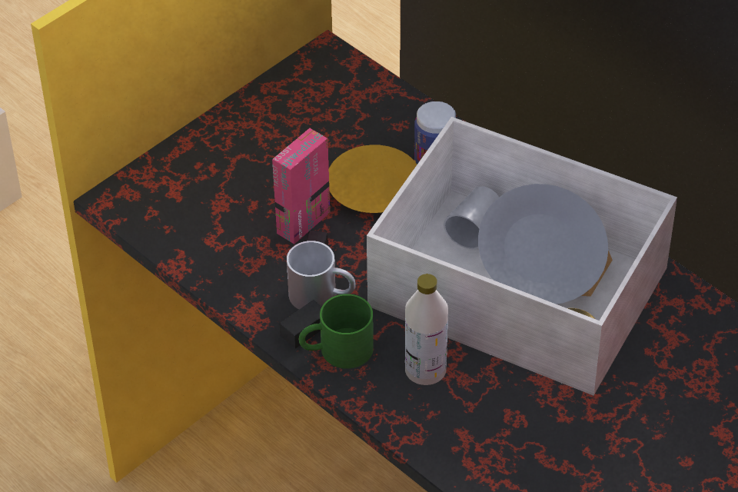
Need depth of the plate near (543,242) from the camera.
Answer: About 3.29 m.
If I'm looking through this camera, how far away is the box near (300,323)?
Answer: About 3.26 m.
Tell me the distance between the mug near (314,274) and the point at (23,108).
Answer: About 1.66 m.
